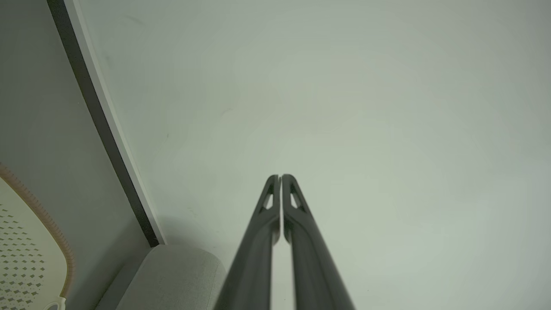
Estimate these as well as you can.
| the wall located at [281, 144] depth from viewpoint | 0.608m |
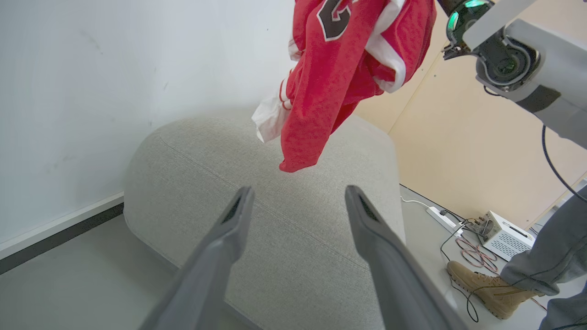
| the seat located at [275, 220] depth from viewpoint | 0.362m |
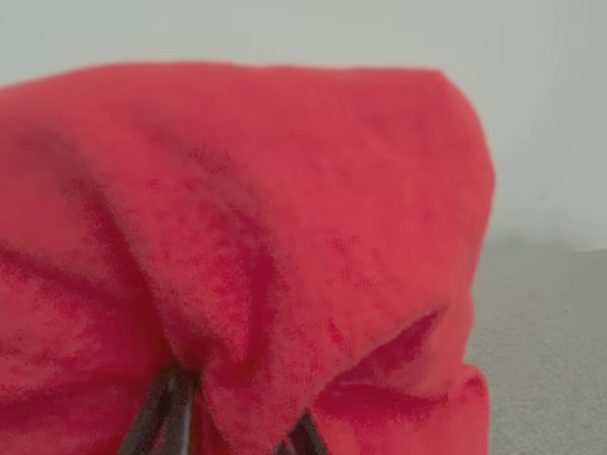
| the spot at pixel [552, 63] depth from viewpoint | 0.543m |
